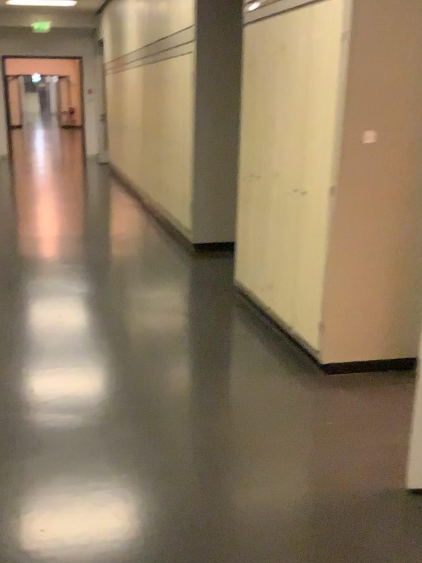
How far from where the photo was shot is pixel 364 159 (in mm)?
3480

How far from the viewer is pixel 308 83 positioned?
3724mm

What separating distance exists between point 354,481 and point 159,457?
2.53ft

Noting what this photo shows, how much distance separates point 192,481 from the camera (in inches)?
104

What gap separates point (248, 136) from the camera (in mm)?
4813

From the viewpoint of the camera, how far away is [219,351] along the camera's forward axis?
4.02 metres

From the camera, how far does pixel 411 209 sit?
363cm

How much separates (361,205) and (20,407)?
1.92 meters

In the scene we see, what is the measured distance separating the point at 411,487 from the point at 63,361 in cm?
200

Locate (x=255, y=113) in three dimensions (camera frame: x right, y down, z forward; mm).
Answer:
(285, -1084, 4649)

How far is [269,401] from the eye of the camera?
11.1 ft

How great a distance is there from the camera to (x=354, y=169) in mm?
3477

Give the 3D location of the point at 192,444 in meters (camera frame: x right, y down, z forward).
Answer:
(-0.08, 0.69, 2.94)

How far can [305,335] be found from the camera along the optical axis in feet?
12.7

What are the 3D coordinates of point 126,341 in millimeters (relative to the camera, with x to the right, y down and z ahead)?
(-503, 359, 4160)

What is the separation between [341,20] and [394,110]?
49cm

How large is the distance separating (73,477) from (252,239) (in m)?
2.54
